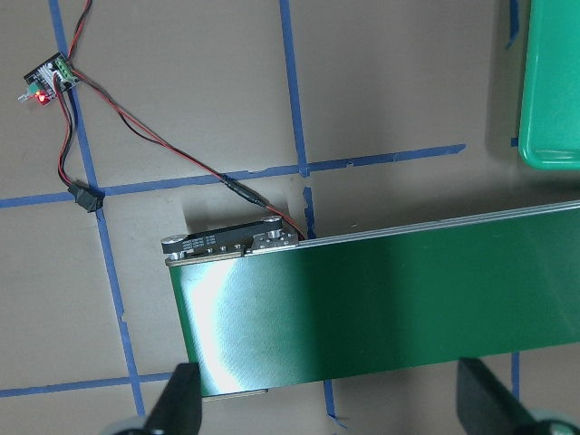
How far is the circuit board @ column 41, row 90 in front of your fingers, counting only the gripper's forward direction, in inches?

12.1 inches.

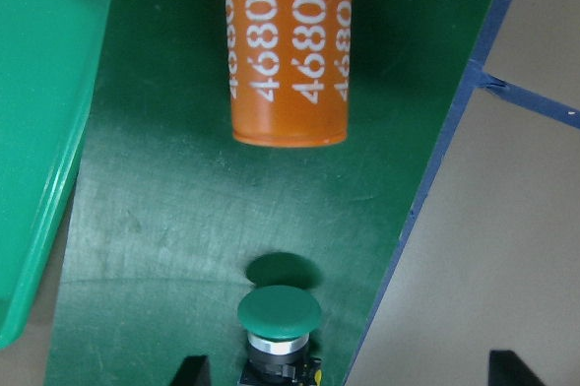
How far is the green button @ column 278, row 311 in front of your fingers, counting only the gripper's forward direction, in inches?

2.0 inches.

